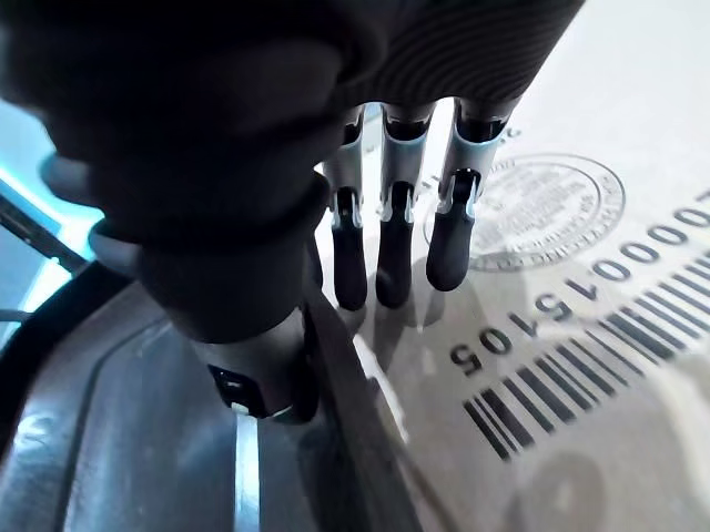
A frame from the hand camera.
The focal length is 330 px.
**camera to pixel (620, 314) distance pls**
10.8 centimetres.

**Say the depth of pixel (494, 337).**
12.1 centimetres.

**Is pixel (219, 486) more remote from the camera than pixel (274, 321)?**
Yes.

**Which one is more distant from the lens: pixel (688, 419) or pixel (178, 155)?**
Pixel (688, 419).

